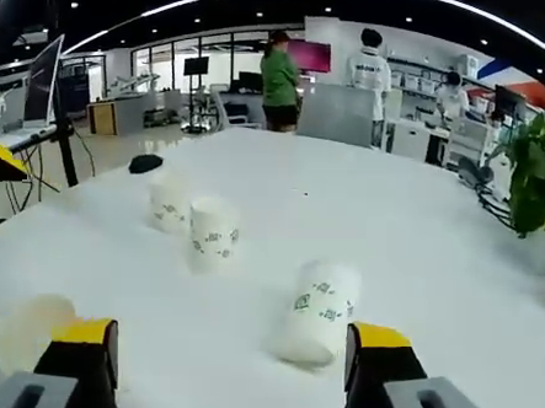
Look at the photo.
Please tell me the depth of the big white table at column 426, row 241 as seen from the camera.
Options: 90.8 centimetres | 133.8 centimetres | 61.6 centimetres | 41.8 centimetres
41.8 centimetres
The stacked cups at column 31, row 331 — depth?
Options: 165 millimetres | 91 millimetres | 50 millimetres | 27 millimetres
165 millimetres
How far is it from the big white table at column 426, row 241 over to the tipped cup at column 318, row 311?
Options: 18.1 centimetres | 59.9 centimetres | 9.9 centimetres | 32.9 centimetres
32.9 centimetres
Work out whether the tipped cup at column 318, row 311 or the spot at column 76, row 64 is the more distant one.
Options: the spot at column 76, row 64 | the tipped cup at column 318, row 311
the spot at column 76, row 64
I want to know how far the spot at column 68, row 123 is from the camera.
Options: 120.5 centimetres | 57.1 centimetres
57.1 centimetres
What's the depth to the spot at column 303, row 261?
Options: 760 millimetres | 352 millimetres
352 millimetres
